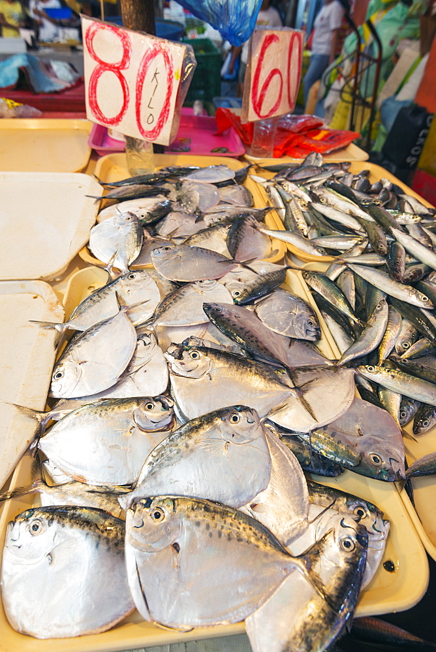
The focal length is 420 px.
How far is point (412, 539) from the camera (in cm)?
35.3
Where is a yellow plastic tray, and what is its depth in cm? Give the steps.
Pixel: (120, 171)
Edge pixels: (96, 175), (275, 212)
Apparent span = sqrt((275 - 96)**2 + (212 - 175)**2) = 183 px
Real span ~ 33.1 cm
Distance from the camera = focal length * real span / apparent span = 420 * 33.1 / 183 = 76.0 cm
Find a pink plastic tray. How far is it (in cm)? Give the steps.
Pixel: (185, 139)
Edge pixels: (88, 141), (239, 138)
Apparent span = sqrt((239 - 88)**2 + (141 - 138)**2) = 151 px
Real span ~ 32.1 cm
Distance from the camera = focal length * real span / apparent span = 420 * 32.1 / 151 = 89.3 cm
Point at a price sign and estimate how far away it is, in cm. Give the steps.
Pixel: (131, 80)
Edge pixels: (94, 19), (168, 144)
Apparent span = sqrt((168 - 94)**2 + (144 - 19)**2) = 145 px
Real span ~ 21.9 cm
Distance from the camera = focal length * real span / apparent span = 420 * 21.9 / 145 = 63.4 cm
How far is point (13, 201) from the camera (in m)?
0.642
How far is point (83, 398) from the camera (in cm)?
40.3
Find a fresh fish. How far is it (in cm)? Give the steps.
Pixel: (203, 568)
Edge pixels: (125, 551), (364, 557)
Apparent span = sqrt((364 - 125)**2 + (557 - 551)**2) = 239 px
Real span ~ 18.2 cm
Distance from the camera = focal length * real span / apparent span = 420 * 18.2 / 239 = 32.0 cm
